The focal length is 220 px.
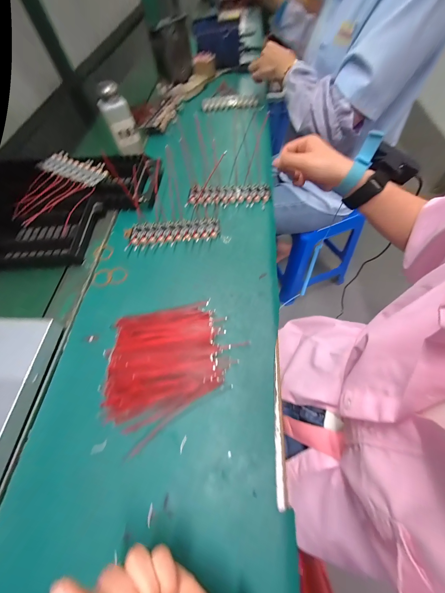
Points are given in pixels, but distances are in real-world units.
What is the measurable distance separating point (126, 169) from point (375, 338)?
548mm

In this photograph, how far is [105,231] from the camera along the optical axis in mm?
423

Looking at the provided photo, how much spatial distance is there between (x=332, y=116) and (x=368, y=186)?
26.5cm

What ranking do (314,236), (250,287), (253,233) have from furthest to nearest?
(314,236) > (253,233) > (250,287)

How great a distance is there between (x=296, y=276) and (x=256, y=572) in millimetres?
905

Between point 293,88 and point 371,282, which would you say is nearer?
point 293,88

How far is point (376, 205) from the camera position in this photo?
335 mm

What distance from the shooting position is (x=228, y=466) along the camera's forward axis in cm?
24.4

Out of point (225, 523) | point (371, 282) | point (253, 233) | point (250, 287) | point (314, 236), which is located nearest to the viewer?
point (225, 523)

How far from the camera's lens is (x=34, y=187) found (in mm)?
437

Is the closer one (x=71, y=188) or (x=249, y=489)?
(x=249, y=489)

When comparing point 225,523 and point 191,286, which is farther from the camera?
point 191,286

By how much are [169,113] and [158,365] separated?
631 mm

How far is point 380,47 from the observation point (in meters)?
0.41

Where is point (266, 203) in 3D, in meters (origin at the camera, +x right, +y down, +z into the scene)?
(0.085, -0.182, 0.431)

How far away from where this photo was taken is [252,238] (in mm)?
395

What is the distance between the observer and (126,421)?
267 millimetres

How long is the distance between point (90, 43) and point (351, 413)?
1831 millimetres

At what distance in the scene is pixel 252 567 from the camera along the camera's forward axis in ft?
0.69

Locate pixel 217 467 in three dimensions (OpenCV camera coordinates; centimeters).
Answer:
(-0.6, 18.6, 24.5)

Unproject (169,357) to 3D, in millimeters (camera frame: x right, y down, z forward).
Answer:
(-70, 79, 290)

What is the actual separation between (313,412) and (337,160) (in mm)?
382

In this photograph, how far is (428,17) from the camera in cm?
38.2
